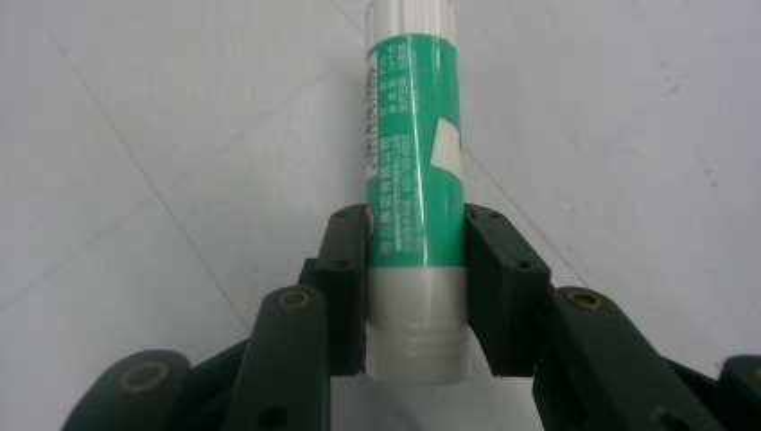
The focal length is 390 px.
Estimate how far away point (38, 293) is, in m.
0.13
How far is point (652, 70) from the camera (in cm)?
13.7
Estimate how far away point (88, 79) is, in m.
0.14
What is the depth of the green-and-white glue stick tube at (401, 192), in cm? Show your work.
Actual size: about 2.2 cm
Edges: (368, 192), (462, 192)
Size in the image = 462 - 368 = 94 px
Distance from the camera = focal length * actual size / size in the image = 390 * 2.2 / 94 = 9.1 cm
